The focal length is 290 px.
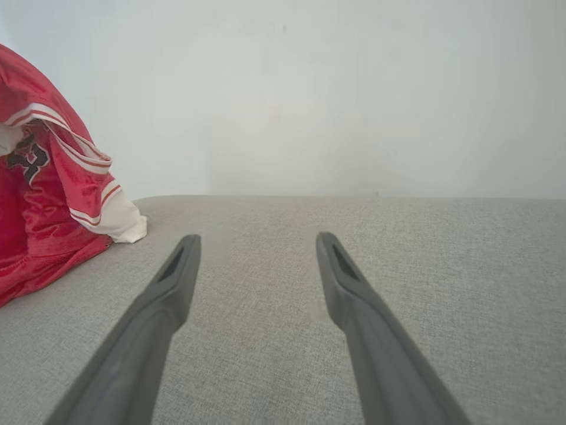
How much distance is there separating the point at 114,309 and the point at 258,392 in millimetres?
177

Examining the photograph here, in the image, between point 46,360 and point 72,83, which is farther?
point 72,83

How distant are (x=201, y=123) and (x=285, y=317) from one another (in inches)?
24.16

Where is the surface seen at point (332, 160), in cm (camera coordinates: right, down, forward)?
(10.4, -11.0, 62.6)

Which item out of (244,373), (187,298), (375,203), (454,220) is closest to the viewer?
(187,298)

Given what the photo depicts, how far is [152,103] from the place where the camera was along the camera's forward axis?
75.0 centimetres

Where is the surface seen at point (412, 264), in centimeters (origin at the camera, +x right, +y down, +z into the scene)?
(11.2, 4.5, 25.6)

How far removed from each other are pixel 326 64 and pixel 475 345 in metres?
0.502

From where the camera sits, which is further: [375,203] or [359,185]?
[359,185]

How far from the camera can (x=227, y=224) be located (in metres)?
0.382

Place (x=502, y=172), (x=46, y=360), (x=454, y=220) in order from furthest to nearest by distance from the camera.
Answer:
(x=502, y=172) > (x=454, y=220) > (x=46, y=360)

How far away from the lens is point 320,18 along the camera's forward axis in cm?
50.3

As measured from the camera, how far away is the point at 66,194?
332 millimetres

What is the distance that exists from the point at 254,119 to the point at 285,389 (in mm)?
572

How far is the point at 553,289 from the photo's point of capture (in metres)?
0.210

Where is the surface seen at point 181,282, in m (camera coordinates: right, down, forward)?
(-0.030, 0.021, 0.085)

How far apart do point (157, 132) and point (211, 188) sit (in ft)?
0.718

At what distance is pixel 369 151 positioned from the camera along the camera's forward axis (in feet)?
1.916

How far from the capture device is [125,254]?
1.201 ft

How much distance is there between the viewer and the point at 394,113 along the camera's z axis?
533 millimetres

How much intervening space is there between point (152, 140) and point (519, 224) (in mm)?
833

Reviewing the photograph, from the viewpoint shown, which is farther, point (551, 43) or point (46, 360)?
point (551, 43)

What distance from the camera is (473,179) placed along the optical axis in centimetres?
53.3
